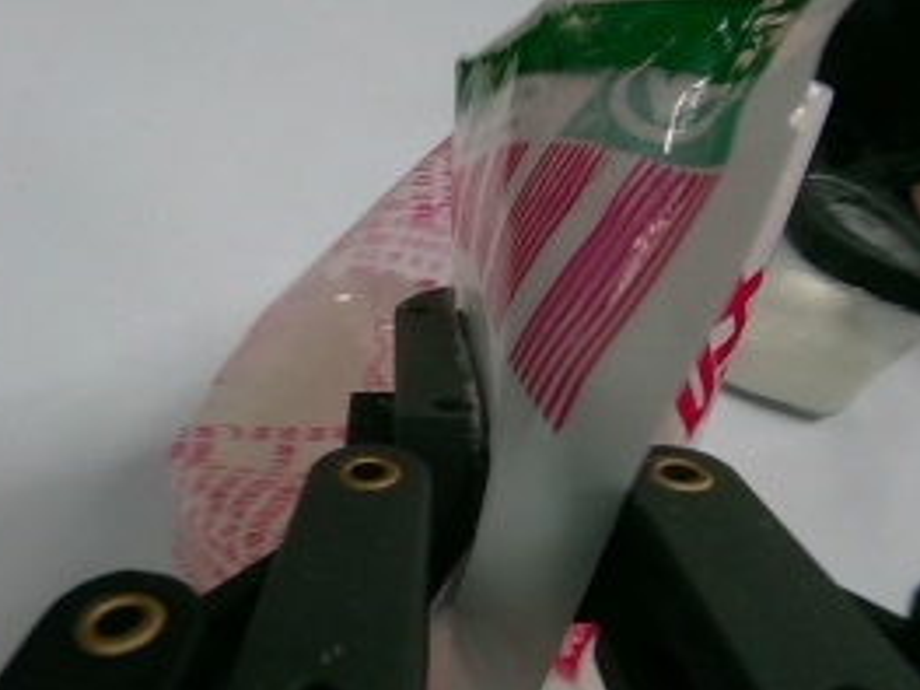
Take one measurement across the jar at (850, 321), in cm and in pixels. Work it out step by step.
True size ≈ 9.9 cm
Edges: (812, 415), (901, 201)
Apparent size = √((901 − 812)² + (415 − 201)²) = 232 px
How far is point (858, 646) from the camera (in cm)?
5.2
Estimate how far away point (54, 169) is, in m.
0.273
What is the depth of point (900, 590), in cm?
27.9
